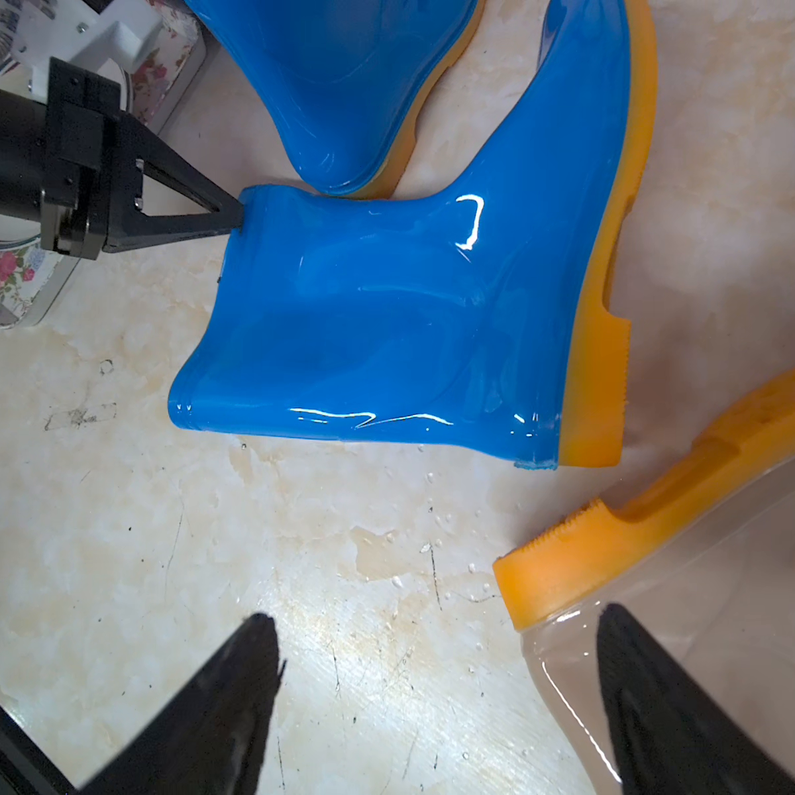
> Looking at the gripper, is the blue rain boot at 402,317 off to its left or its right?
left
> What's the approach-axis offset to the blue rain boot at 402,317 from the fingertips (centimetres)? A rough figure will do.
18
